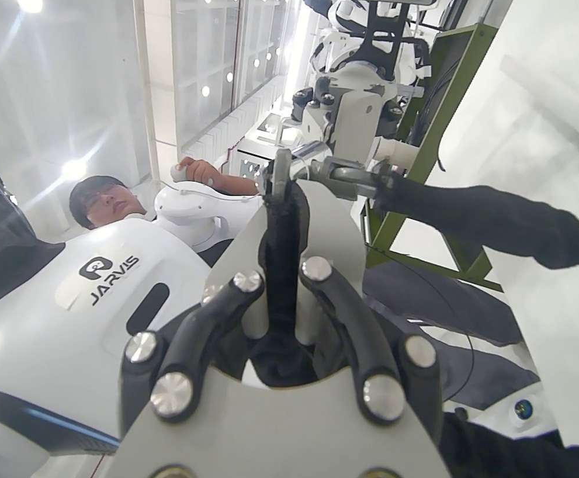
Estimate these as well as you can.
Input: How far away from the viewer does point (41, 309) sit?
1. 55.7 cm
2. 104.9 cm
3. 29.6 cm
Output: 3
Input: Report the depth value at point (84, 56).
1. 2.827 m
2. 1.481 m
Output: 1
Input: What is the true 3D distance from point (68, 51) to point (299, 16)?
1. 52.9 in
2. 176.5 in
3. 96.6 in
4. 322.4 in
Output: 2
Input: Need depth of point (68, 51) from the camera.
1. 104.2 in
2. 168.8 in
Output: 1
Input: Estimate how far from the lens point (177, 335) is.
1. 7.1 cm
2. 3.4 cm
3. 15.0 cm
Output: 1
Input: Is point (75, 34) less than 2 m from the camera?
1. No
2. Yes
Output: 1
